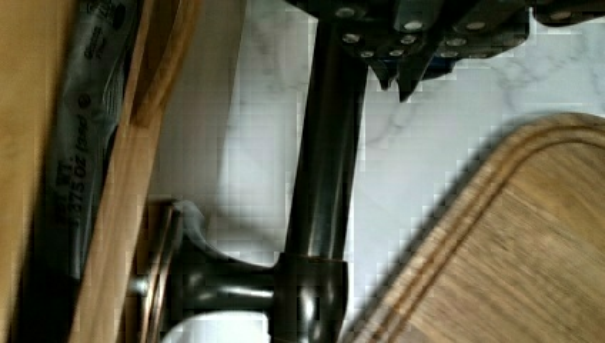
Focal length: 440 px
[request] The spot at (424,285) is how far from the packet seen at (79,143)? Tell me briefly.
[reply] About 16.8 cm, straight-line.
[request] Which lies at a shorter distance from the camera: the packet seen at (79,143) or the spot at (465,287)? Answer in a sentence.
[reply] The packet seen at (79,143) is closer to the camera.
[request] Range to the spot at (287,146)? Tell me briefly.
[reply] Estimated at 23.9 cm.
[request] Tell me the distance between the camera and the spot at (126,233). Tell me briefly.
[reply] 10.8 cm or so.
